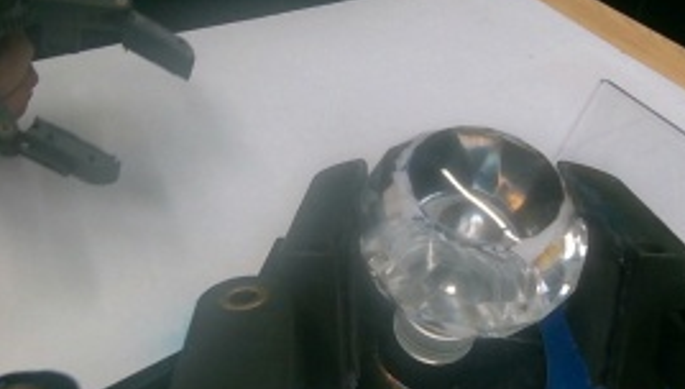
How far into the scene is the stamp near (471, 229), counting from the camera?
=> 0.079m
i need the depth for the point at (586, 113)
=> 0.276m
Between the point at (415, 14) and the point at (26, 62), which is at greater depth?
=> The point at (415, 14)
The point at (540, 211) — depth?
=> 0.081m
